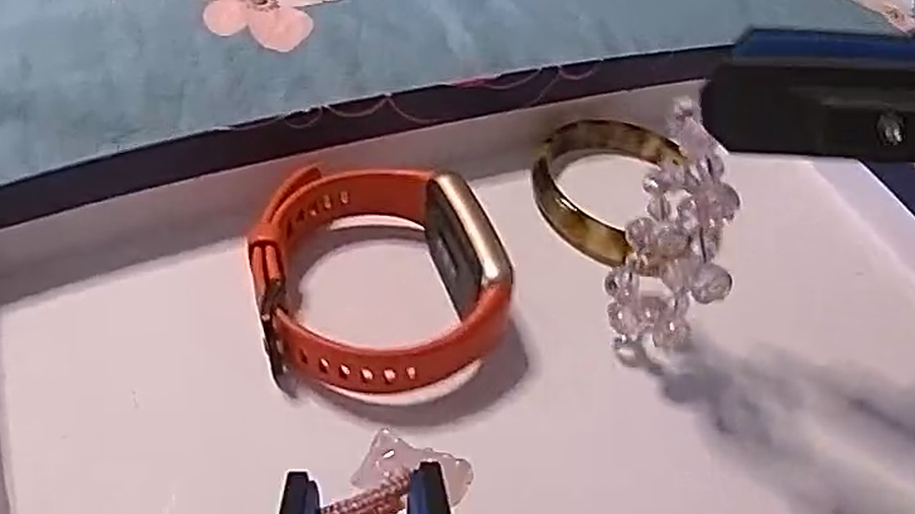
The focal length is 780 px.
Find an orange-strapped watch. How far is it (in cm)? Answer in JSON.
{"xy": [472, 262], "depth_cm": 18.8}
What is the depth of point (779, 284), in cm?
21.9
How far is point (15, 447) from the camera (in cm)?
17.1
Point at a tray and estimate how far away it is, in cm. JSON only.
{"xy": [752, 507], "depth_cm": 16.9}
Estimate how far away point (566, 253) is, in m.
0.223
